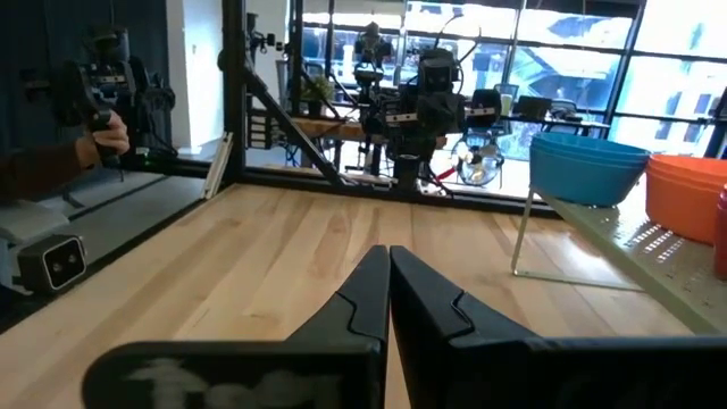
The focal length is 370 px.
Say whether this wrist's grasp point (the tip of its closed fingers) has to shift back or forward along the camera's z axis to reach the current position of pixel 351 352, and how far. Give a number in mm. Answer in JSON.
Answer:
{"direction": "back", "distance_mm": 75}

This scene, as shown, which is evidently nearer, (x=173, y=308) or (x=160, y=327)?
(x=160, y=327)

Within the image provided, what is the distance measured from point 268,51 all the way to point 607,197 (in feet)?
6.82

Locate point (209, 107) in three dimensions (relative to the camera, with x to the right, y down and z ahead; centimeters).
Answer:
(-174.2, -110.2, 423.8)

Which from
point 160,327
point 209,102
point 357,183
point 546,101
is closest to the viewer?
point 160,327

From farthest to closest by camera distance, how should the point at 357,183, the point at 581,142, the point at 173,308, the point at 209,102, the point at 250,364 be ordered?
the point at 209,102 > the point at 357,183 > the point at 581,142 > the point at 173,308 > the point at 250,364

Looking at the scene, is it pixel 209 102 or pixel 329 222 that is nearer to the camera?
pixel 329 222

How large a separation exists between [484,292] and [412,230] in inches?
7.71

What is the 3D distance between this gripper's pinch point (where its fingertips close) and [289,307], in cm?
31.8

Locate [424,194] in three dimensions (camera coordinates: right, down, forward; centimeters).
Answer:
(13.1, -1.8, 77.1)

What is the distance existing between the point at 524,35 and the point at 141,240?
4.85 m

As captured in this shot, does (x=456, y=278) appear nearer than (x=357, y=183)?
Yes

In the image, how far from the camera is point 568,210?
0.37m

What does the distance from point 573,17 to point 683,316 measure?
509.9 cm

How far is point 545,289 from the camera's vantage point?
1.600 feet

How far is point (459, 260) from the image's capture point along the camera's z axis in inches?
21.43

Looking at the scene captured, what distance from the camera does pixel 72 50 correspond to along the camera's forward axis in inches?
104.09

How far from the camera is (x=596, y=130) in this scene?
4.13 metres

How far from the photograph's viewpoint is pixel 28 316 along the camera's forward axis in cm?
34.8

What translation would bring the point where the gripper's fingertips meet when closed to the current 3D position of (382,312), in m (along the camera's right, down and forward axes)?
(-0.007, 0.001, -0.042)

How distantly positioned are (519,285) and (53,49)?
3.31 meters

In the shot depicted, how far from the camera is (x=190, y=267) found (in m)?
0.46

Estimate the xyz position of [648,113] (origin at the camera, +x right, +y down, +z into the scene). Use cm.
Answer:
(340.8, -107.0, 434.2)

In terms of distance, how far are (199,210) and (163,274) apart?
214 millimetres

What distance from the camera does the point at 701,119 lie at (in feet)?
13.83

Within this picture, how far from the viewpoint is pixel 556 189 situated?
397 mm

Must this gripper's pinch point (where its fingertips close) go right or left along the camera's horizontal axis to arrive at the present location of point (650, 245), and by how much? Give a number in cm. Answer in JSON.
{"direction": "right", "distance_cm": 22.3}
